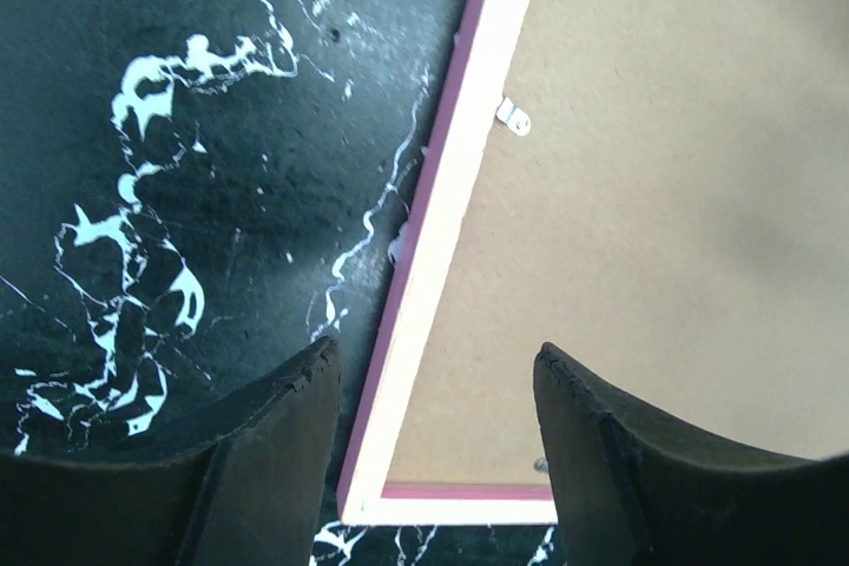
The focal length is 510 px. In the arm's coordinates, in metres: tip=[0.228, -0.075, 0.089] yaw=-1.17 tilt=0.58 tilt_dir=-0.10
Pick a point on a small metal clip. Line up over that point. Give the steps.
Small metal clip: at (511, 114)
Spot straight below the gripper: (388, 271)
Error right in the picture: about 0.050 m
Error up in the picture: about 0.060 m
Picture right, in the arm's axes = (cos(yaw), sin(yaw)) = (cos(-1.17), sin(-1.17)) = (0.390, -0.921)
Picture up, in the arm's axes = (-sin(yaw), cos(yaw)) = (0.921, 0.390)
Move = error right * picture right + error up * picture up = 0.050 * (0.390, -0.921) + 0.060 * (0.921, 0.390) = (0.075, -0.023) m
Target = tip + move = (0.228, -0.075) + (0.075, -0.023) = (0.303, -0.098) m
Distance to move = sqrt(0.075^2 + (-0.023)^2) = 0.078 m
Lined up already (within 0.02 m)? 0.078 >= 0.02, so no
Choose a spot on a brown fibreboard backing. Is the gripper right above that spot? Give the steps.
Brown fibreboard backing: at (709, 235)
Spot straight below the gripper: (388, 271)
Error right in the picture: about 0.158 m
Error up in the picture: about 0.004 m
Picture right, in the arm's axes = (cos(yaw), sin(yaw)) = (cos(-1.17), sin(-1.17)) = (0.390, -0.921)
Picture up, in the arm's axes = (-sin(yaw), cos(yaw)) = (0.921, 0.390)
Move = error right * picture right + error up * picture up = 0.158 * (0.390, -0.921) + 0.004 * (0.921, 0.390) = (0.065, -0.144) m
Target = tip + move = (0.228, -0.075) + (0.065, -0.144) = (0.293, -0.219) m
Distance to move = sqrt(0.065^2 + (-0.144)^2) = 0.158 m
Lined up (within 0.02 m)? 0.158 >= 0.02, so no
